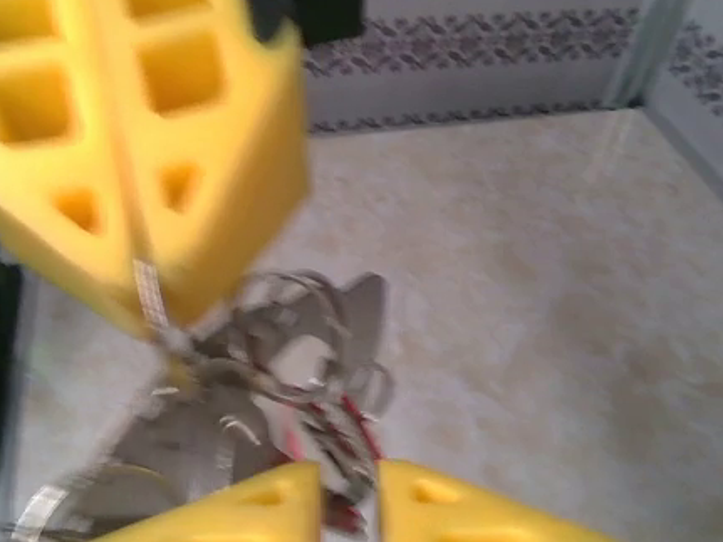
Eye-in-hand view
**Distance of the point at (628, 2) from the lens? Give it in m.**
0.794 m.

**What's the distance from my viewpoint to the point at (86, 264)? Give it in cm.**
7.8 cm.

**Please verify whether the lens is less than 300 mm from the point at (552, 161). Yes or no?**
No.

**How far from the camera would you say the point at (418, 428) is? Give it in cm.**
51.3 cm.

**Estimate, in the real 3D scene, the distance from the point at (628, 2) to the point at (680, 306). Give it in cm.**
40.2 cm.

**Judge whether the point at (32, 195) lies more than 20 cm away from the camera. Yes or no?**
No.

